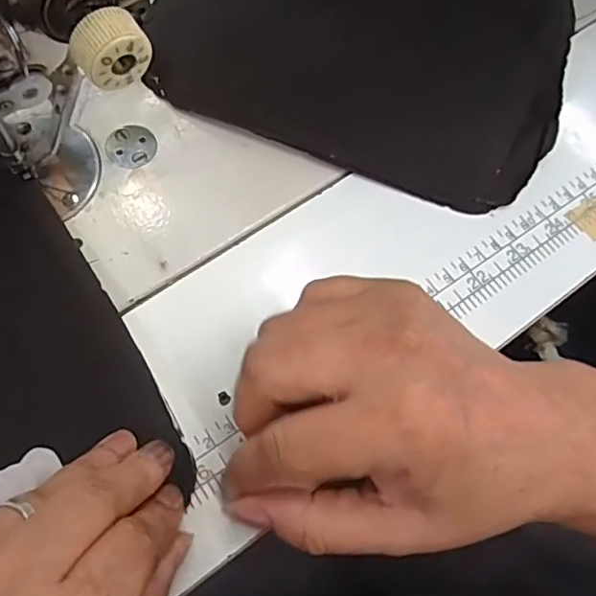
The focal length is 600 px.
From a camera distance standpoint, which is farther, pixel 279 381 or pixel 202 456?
pixel 202 456

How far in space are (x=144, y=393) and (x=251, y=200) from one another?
0.10 meters

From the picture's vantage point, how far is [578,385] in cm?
23.3

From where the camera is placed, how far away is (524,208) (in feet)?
0.96

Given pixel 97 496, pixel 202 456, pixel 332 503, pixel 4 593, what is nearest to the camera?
pixel 4 593

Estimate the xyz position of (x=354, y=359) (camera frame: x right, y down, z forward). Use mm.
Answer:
(18, 20, 198)

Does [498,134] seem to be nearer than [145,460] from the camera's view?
No

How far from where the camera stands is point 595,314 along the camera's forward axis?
3.556 ft

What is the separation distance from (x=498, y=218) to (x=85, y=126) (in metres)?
0.21

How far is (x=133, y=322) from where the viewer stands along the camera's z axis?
0.832 ft

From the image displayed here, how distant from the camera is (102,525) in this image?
0.581 feet

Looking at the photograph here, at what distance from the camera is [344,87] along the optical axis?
12.37 inches

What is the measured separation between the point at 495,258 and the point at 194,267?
5.50 inches

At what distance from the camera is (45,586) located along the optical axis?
15.3cm

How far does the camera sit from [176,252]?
0.27 metres

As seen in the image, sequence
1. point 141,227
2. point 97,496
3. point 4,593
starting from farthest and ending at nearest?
point 141,227
point 97,496
point 4,593

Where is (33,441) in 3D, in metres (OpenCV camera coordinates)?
(-0.102, 0.055, 0.228)

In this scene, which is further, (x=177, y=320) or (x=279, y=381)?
(x=177, y=320)

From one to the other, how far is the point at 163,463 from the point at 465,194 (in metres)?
0.18

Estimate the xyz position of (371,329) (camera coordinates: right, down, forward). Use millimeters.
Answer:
(24, 10, 202)

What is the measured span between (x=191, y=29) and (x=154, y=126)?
0.06m

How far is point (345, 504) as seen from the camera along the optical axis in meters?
0.21

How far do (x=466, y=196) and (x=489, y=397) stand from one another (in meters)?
0.12
